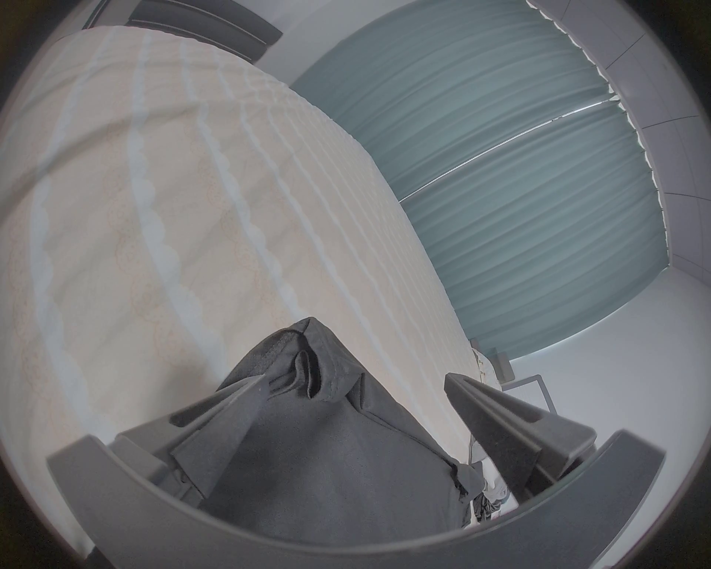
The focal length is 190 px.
Q1. what depth is point (321, 138) at
A1. 40.5cm

Q2. Who is nearer to the camera, point (273, 133) or point (454, 293)?
A2. point (273, 133)

Q3. I need to know which of point (265, 153) and point (368, 107) is farther from the camera.
A3. point (368, 107)

Q4. Can you tell how far point (330, 292) is from the camera?
A4. 19.7cm

Q5. Distance from point (454, 293) to point (321, 138)?
A5. 140.1cm

Q6. Distance of point (401, 126) from the lens?
A6. 115.7cm

Q7. Any idea how far point (368, 107) is from point (330, 292)?
A7. 172.2cm

Q8. Checking: how far is point (273, 133) from point (265, 153)?
A8. 7.2cm

